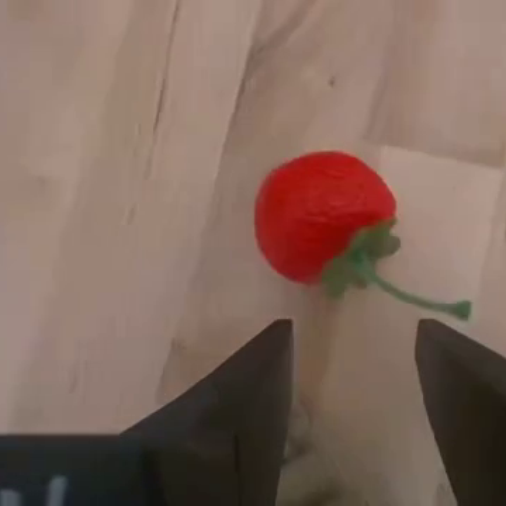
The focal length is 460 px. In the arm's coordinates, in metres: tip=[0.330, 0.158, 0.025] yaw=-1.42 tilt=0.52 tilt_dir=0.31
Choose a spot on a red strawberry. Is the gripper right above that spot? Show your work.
Red strawberry: at (322, 217)
Going straight down, the gripper lands at: (361, 332)
Offset right in the picture ≈ -0.011 m
Offset up in the picture ≈ 0.032 m
Picture right, in the arm's axes = (cos(yaw), sin(yaw)) = (cos(-1.42), sin(-1.42)) = (0.150, -0.989)
Picture up, in the arm's axes = (-sin(yaw), cos(yaw)) = (0.989, 0.150)
Move = offset right × picture right + offset up × picture up = -0.011 × (0.150, -0.989) + 0.032 × (0.989, 0.150) = (0.030, 0.016) m
Target = tip + move = (0.330, 0.158) + (0.030, 0.016) = (0.360, 0.174) m
Length of the move = √(0.030² + 0.016²) = 0.034 m
Lined up (within 0.02 m)? 0.034 ≥ 0.02, so no
